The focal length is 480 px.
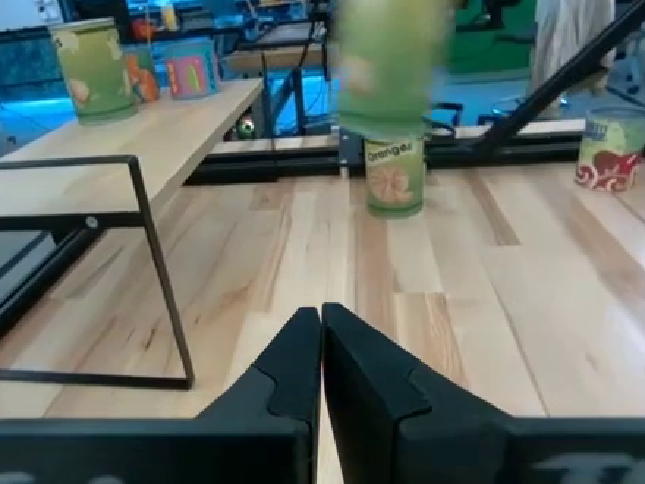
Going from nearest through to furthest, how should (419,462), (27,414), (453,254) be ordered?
(419,462) < (27,414) < (453,254)

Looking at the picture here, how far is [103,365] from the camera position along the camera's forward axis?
14.74 inches

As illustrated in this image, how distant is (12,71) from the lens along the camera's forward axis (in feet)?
11.476

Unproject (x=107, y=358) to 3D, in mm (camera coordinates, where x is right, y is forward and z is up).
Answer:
(-181, 381, -98)

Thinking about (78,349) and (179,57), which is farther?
(179,57)

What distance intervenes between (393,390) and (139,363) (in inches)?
13.99

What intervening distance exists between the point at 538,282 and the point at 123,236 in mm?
461

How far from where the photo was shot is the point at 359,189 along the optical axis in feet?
2.111

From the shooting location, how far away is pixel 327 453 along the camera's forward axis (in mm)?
299

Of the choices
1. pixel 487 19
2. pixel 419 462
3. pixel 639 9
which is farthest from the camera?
pixel 487 19

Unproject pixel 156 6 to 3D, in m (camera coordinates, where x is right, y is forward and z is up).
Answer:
(-1.213, 3.329, 1.715)

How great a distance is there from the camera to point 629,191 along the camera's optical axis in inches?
23.30

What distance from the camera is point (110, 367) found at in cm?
37.2

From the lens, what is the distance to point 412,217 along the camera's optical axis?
56.7 cm

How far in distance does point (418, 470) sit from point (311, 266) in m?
0.434

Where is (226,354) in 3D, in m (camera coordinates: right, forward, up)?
(-0.079, 0.381, -0.091)

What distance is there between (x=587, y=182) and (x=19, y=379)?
0.640 metres

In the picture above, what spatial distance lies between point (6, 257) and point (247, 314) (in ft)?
7.792

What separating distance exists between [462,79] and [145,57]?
11.424 feet

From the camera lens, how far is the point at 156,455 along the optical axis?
34 millimetres

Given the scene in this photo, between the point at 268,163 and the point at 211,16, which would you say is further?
the point at 211,16

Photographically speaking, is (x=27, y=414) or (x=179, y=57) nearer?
(x=27, y=414)

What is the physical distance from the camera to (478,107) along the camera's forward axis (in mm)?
3375
